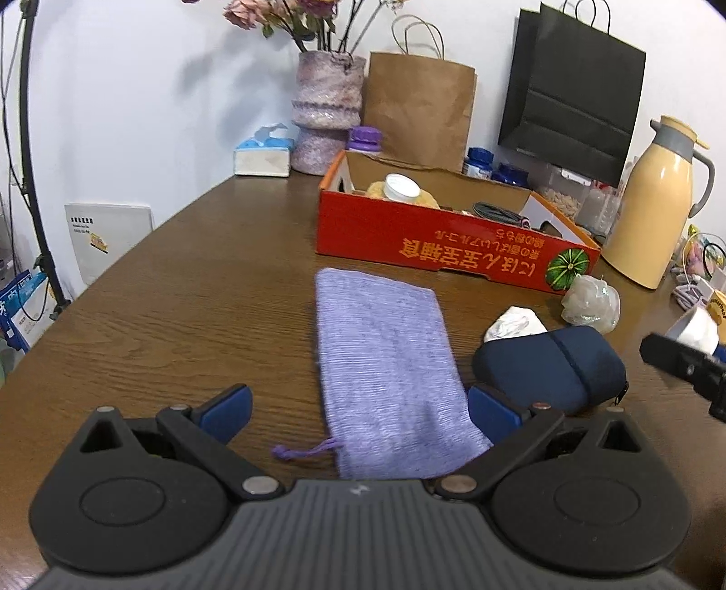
The extra depth of point (280, 199) over point (581, 317) is 192 mm.
A straight line from point (590, 119) to point (563, 331) would be 518 mm long.
The depth of point (203, 398) is 186 mm.
The depth offset of point (590, 119) relative to point (541, 248) is 141 mm.
The distance between the lens and point (563, 331) is 232 mm.
A string stretched from point (310, 435) to point (203, 398) would measure 70 mm.
From where the picture was taken, point (310, 435) is about 179 mm away.
